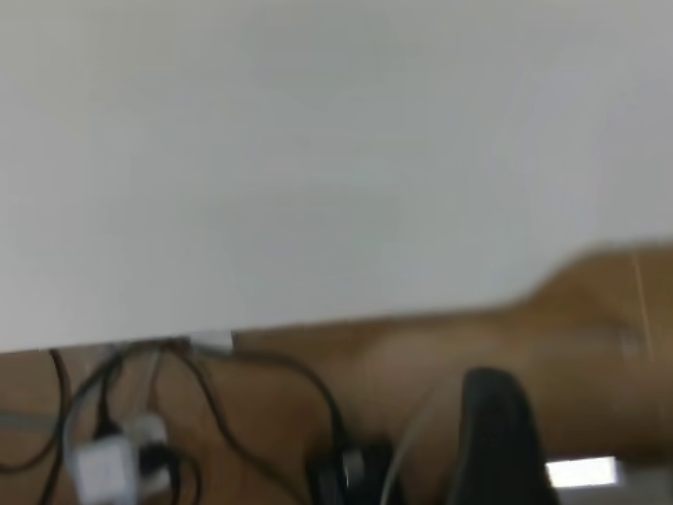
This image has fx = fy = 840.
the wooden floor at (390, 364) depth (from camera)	118.0cm.
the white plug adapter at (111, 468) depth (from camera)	117.2cm.
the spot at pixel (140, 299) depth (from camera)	43.5cm.
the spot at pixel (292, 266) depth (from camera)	43.4cm.
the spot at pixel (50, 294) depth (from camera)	43.7cm.
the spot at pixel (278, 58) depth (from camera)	44.2cm.
